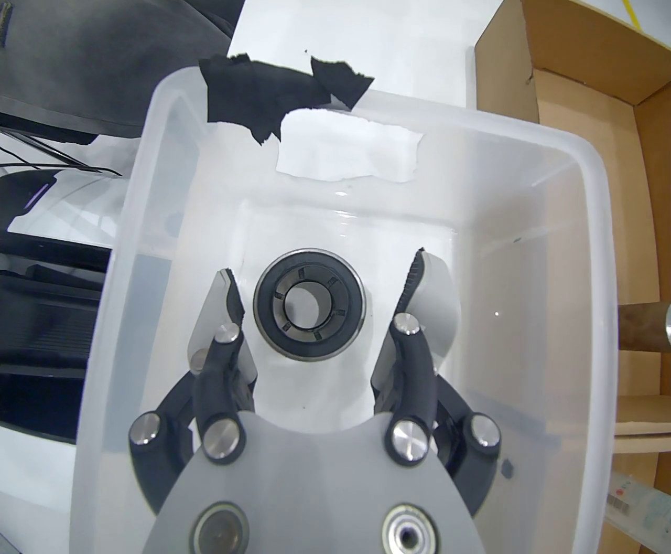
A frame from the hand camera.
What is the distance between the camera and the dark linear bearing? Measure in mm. 112
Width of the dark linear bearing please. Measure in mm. 49
